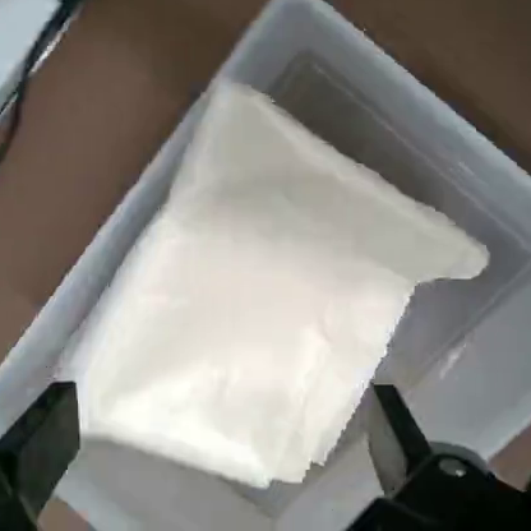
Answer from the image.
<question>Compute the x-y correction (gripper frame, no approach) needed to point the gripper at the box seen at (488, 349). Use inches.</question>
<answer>The gripper should go 6.3 inches right and 1.9 inches down.</answer>
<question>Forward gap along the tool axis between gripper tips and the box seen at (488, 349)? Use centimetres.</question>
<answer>It's 16.6 centimetres.</answer>
